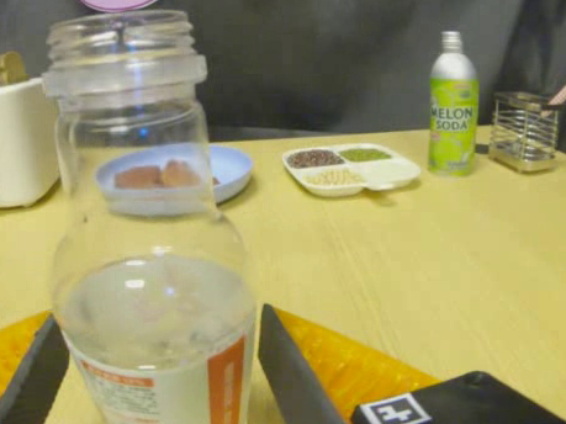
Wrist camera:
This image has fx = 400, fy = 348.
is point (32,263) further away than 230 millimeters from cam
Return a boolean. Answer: True
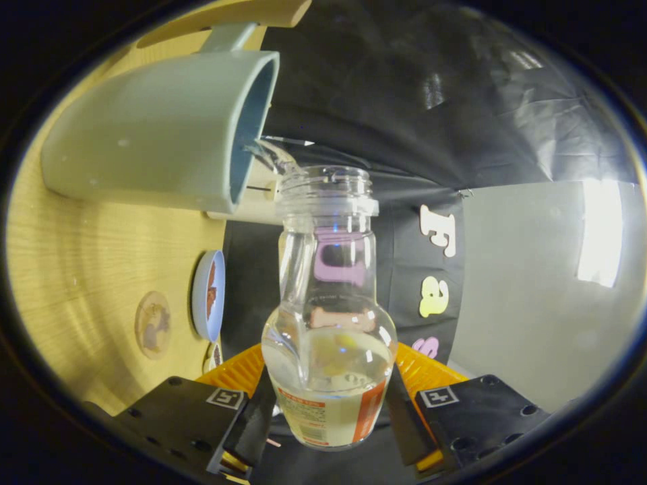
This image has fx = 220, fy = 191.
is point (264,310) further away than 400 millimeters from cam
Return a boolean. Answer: True
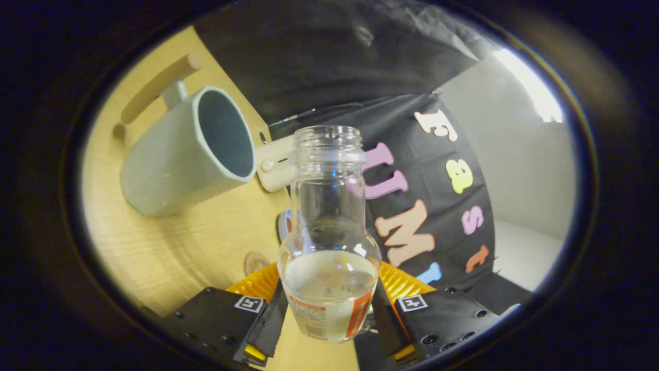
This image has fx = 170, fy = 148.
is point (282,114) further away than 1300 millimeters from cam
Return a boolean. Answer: False
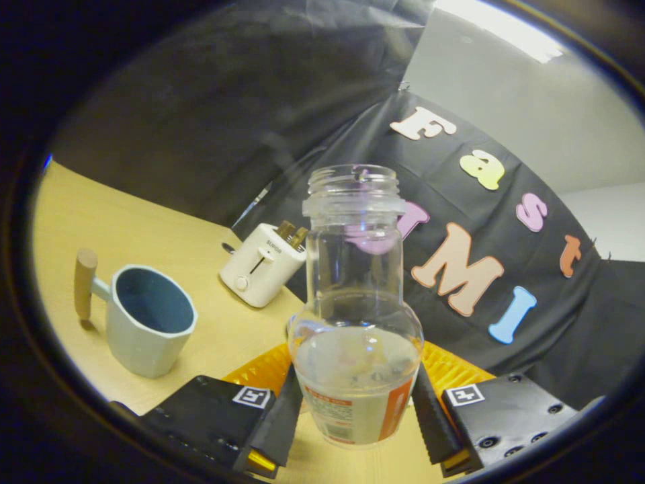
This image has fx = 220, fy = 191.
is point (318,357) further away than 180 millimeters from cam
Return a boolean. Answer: False
